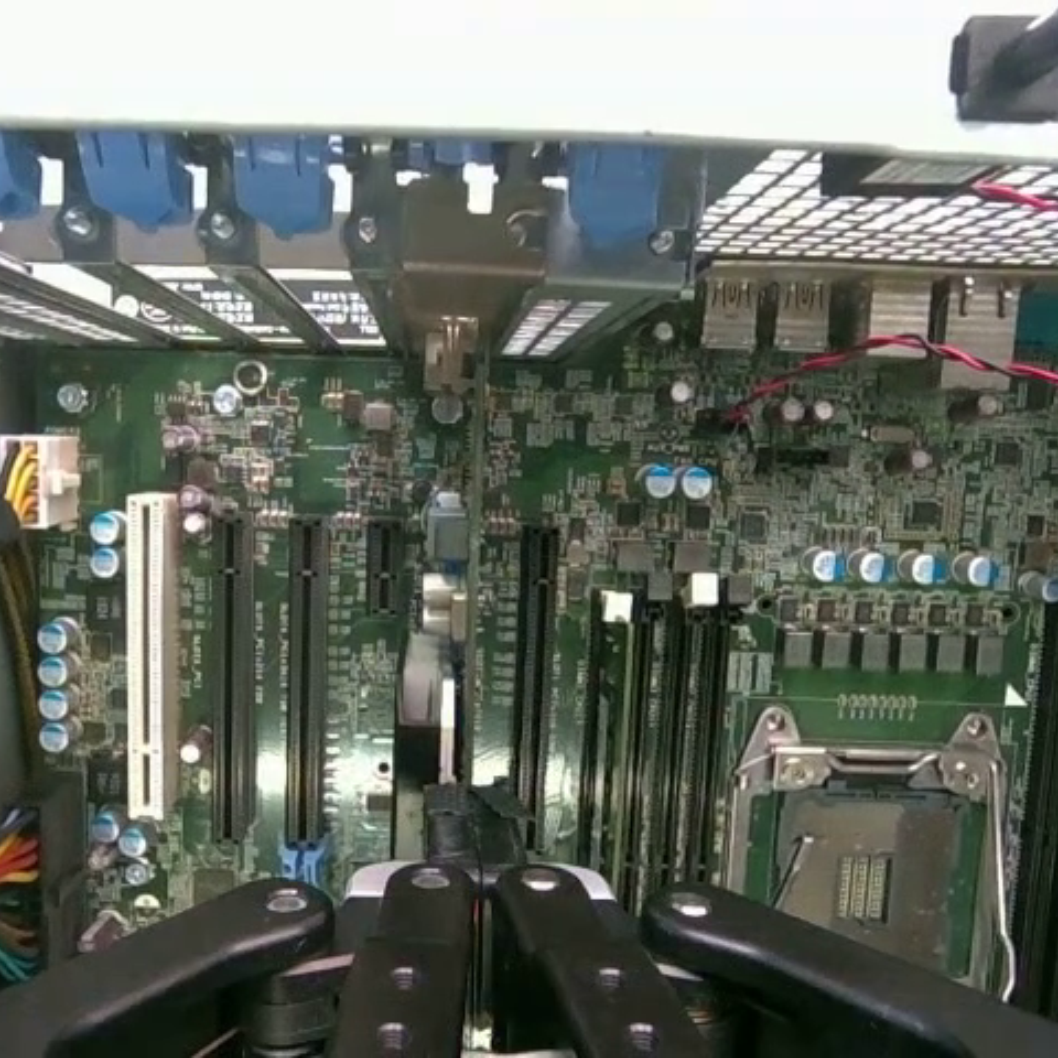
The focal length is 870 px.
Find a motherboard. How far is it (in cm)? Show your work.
Position in the image: (721, 627)
Endpoints: (43, 593), (1041, 660)
Span in pixels = √((1041 - 43)² + (660 - 593)²) = 1000 px
Physical span ≈ 27.4 cm
Distance = focal length · physical span / span in pixels = 870 · 27.4 / 1000 = 23.8 cm
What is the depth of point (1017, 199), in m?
0.12
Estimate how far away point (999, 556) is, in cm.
23.3
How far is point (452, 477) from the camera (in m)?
0.23
